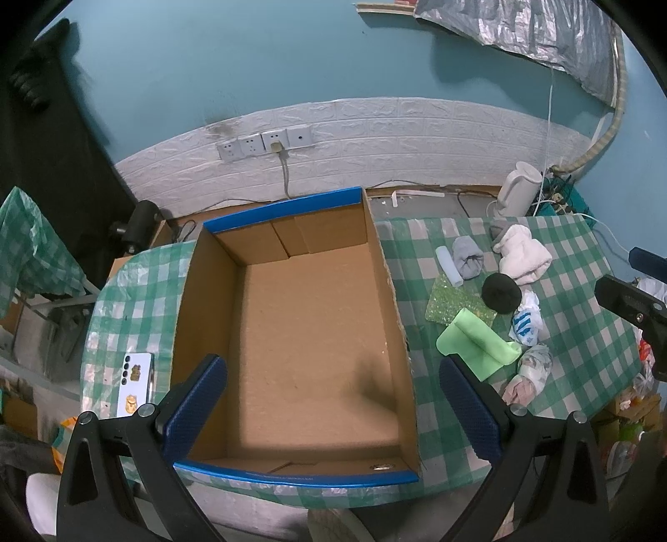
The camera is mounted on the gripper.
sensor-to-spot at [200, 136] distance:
69.5 cm
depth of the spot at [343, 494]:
21.6 cm
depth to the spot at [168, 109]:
57.3 cm
